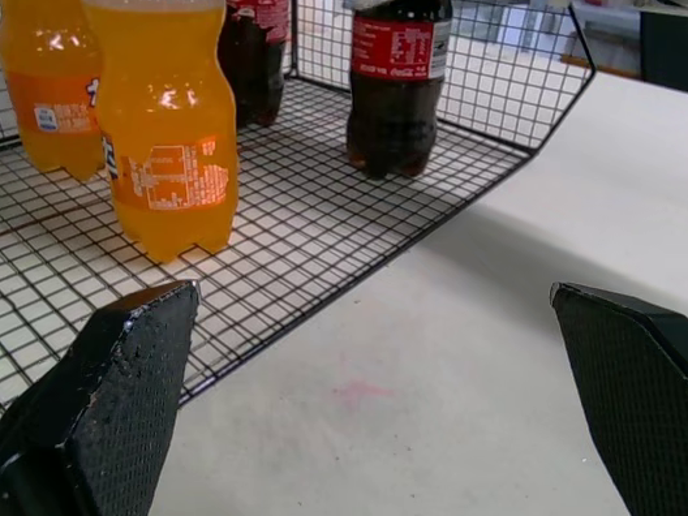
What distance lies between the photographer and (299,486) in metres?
0.167

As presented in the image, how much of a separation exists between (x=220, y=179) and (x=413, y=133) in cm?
14.4

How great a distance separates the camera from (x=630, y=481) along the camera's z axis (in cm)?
7.9

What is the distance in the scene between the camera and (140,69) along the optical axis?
20.9 cm

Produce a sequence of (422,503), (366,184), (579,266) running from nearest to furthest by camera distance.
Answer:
(422,503) < (579,266) < (366,184)

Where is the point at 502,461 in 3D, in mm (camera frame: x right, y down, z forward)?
(55, 71, 180)

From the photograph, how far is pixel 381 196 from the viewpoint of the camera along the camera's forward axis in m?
0.334

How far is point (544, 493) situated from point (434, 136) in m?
0.239

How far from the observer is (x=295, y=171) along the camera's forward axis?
353 millimetres

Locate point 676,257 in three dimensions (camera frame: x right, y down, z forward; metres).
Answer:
(0.194, 0.000, 0.302)

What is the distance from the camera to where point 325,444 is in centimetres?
18.0

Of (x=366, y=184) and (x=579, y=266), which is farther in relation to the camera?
(x=366, y=184)

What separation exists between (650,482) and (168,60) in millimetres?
212

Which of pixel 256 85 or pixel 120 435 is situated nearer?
pixel 120 435

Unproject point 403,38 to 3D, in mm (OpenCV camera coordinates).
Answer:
(34, -127, 296)

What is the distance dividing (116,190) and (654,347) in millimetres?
227

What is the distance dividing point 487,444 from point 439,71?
225mm

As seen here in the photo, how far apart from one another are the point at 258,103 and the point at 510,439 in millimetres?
299

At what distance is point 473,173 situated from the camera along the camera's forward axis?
1.210 feet

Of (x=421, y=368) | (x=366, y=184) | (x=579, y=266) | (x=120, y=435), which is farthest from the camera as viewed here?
(x=366, y=184)

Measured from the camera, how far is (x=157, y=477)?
8.0 cm

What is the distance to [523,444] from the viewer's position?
18.7 cm

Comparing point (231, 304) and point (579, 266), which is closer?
point (231, 304)
